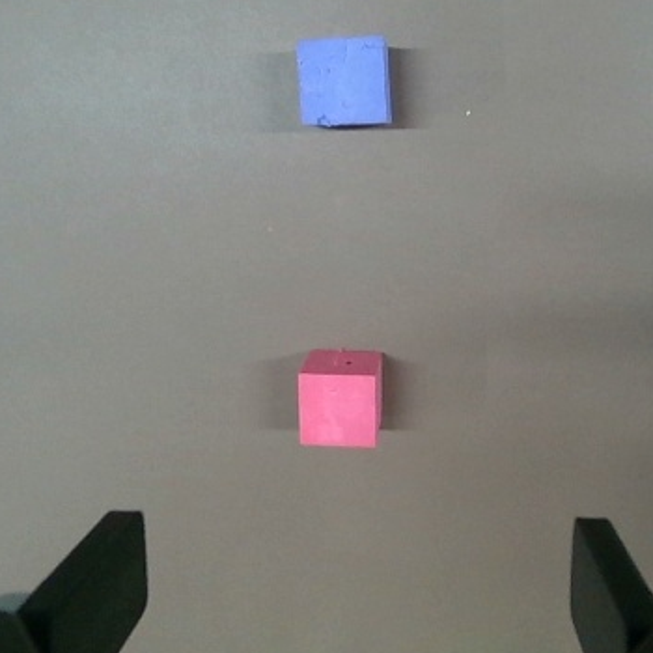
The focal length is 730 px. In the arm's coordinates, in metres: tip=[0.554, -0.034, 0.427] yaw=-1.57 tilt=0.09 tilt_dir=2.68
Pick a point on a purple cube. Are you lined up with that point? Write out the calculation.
Purple cube: pixel (342, 83)
Spot straight below the gripper: (414, 272)
Gap right in the image ≈ -0.046 m
Gap up in the image ≈ 0.144 m
Image right, in the arm's axes = (cos(yaw), sin(yaw)) = (cos(-1.57), sin(-1.57)) = (0.001, -1.000)
Image up, in the arm's axes = (-sin(yaw), cos(yaw)) = (1.000, 0.001)
Move = gap right * image right + gap up * image up = -0.046 * (0.001, -1.000) + 0.144 * (1.000, 0.001) = (0.144, 0.046) m
Target = tip + move = (0.554, -0.034) + (0.144, 0.046) = (0.698, 0.012) m
Length of the move = sqrt(0.144^2 + 0.046^2) = 0.151 m
Lined up (within 0.02 m)? 0.151 >= 0.02, so no
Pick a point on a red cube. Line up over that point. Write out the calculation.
Red cube: pixel (338, 398)
Spot straight below the gripper: (414, 272)
Gap right in the image ≈ -0.058 m
Gap up in the image ≈ -0.089 m
Image right, in the arm's axes = (cos(yaw), sin(yaw)) = (cos(-1.57), sin(-1.57)) = (0.001, -1.000)
Image up, in the arm's axes = (-sin(yaw), cos(yaw)) = (1.000, 0.001)
Move = gap right * image right + gap up * image up = -0.058 * (0.001, -1.000) + (-0.089) * (1.000, 0.001) = (-0.089, 0.058) m
Target = tip + move = (0.554, -0.034) + (-0.089, 0.058) = (0.465, 0.024) m
Length of the move = sqrt((-0.089)^2 + 0.058^2) = 0.106 m
Lined up already (within 0.02 m)? 0.106 >= 0.02, so no
